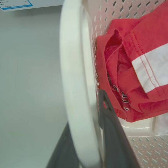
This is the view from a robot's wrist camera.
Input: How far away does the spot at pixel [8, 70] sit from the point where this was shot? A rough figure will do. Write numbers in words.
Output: Two hundred forty-seven millimetres
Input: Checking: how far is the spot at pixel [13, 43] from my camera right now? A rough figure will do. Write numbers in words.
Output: Two hundred forty-eight millimetres
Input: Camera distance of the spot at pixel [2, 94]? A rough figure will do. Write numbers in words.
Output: Two hundred forty-two millimetres
